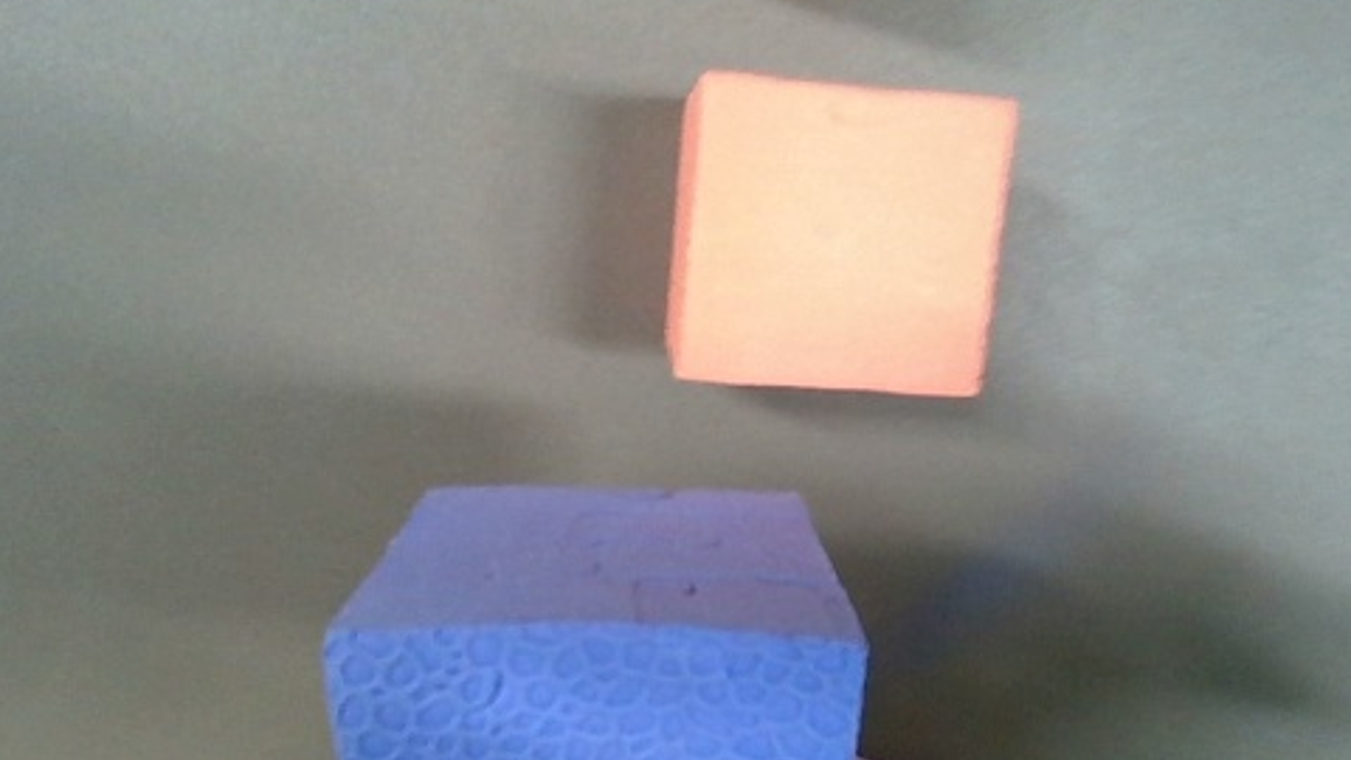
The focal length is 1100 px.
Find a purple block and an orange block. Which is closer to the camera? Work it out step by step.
Purple block: pixel (598, 691), depth ≈ 11.7 cm
Orange block: pixel (837, 254), depth ≈ 21.8 cm
Compare the depths: 11.7 < 21.8
Closer: purple block
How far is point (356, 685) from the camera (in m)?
0.117
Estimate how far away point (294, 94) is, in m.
0.259
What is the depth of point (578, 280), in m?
0.274
